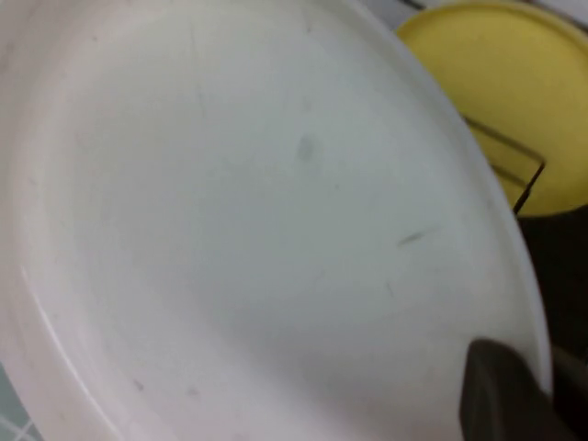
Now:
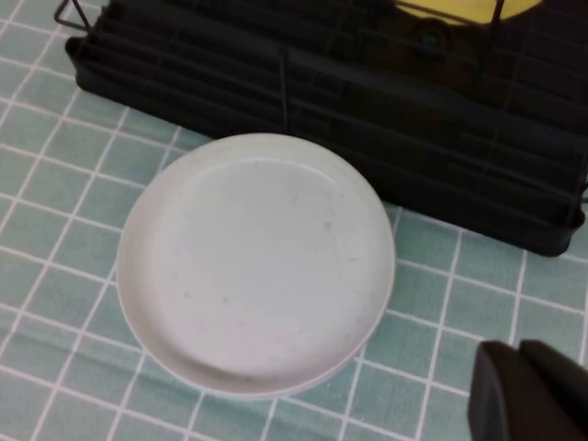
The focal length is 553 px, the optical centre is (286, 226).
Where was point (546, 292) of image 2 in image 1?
out of view
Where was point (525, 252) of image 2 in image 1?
out of view
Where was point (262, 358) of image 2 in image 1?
out of view
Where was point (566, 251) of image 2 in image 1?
out of view
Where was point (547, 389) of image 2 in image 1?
on the gripper
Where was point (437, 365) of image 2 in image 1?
out of view
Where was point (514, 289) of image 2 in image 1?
out of view
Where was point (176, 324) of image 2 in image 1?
out of view
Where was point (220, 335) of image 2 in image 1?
out of view
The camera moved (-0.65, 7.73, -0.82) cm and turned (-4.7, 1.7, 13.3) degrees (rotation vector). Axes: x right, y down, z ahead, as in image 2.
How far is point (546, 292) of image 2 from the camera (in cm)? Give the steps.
Same point in image 1: out of view, so can't triangulate
Estimated depth ≈ 41.3 cm
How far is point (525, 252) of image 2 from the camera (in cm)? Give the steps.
Same point in image 1: out of view, so can't triangulate
Estimated depth ≈ 42.5 cm
